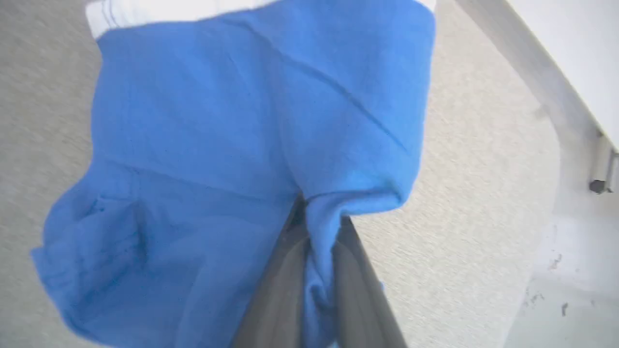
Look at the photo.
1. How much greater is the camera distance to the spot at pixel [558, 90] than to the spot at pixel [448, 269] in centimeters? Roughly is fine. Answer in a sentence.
Compared with the spot at pixel [448, 269], the spot at pixel [558, 90] is farther from the lens by 69 cm.
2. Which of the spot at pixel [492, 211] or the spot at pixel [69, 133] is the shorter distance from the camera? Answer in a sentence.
Looking at the spot at pixel [492, 211] and the spot at pixel [69, 133], what sits nearer the lens is the spot at pixel [69, 133].
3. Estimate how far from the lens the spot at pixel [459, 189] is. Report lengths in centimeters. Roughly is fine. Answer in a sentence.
In camera coordinates, the spot at pixel [459, 189] has a depth of 24 cm.
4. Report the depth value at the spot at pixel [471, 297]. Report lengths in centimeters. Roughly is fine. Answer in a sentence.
In this image, the depth of the spot at pixel [471, 297] is roughly 24 cm.
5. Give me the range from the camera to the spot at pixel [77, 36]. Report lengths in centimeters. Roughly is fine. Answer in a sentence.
The distance from the camera to the spot at pixel [77, 36] is 13 cm.
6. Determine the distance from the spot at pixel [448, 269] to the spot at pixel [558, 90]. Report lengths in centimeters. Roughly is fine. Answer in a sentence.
From the spot at pixel [448, 269] to the spot at pixel [558, 90] it is 119 cm.
